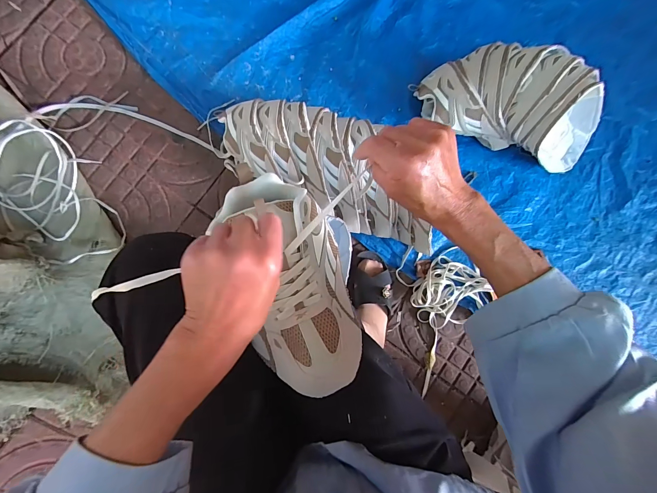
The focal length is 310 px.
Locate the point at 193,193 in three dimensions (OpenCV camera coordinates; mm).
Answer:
(-297, -116, 683)

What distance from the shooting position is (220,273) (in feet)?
0.703

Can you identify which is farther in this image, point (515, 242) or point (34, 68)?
point (34, 68)

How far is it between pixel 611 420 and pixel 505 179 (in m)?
0.638

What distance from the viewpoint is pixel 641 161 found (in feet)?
2.529

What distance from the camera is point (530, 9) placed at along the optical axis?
2.606ft

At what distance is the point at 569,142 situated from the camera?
0.734 m

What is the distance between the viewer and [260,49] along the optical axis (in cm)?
71.1

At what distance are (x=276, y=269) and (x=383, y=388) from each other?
21.8cm

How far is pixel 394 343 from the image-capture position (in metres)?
0.714

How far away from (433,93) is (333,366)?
23.32 inches

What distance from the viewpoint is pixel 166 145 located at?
68.7 cm

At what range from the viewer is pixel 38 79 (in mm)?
667

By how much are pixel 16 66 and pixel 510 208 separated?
44.83 inches

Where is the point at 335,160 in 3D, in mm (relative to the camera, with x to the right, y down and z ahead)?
(13, -159, 570)

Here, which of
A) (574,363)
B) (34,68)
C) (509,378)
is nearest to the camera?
(574,363)

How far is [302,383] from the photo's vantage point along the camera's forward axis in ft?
1.051

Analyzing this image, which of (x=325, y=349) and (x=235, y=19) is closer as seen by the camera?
(x=325, y=349)

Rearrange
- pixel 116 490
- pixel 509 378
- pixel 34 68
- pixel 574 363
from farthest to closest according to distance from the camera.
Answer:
pixel 34 68 > pixel 509 378 > pixel 574 363 > pixel 116 490

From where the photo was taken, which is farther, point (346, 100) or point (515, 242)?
point (346, 100)

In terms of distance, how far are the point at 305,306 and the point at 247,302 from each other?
114 millimetres

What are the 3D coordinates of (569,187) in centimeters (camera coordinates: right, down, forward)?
(58.7, -14.3, 75.9)

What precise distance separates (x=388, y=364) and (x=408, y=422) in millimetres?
68
